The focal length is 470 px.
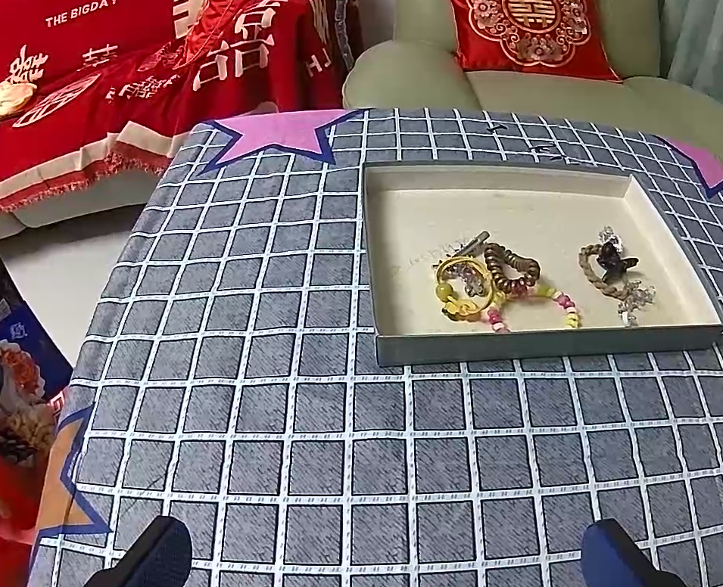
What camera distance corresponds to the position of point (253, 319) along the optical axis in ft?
1.168

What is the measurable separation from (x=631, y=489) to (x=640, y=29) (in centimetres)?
133.9

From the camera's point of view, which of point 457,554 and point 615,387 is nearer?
point 457,554

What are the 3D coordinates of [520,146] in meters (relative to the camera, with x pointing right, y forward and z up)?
(0.185, 0.521, 0.183)

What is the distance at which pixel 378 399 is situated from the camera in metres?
0.302

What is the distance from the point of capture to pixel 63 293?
1.158 m

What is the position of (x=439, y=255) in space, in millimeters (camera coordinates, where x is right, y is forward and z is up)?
(65, 389, 33)

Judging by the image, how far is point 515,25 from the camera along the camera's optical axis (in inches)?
37.08

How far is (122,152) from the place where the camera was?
981mm

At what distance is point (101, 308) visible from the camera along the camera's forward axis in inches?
14.63

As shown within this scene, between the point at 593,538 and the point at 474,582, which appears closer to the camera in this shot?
the point at 593,538

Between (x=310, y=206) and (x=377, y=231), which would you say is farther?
(x=310, y=206)

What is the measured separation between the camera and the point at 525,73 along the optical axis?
3.179ft

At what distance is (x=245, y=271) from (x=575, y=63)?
99.7 centimetres

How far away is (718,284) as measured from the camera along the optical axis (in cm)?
37.2

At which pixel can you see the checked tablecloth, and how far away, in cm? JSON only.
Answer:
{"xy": [380, 460], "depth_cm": 27.4}

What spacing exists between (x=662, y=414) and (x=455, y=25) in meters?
1.080

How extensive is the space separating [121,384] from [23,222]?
1.254 m
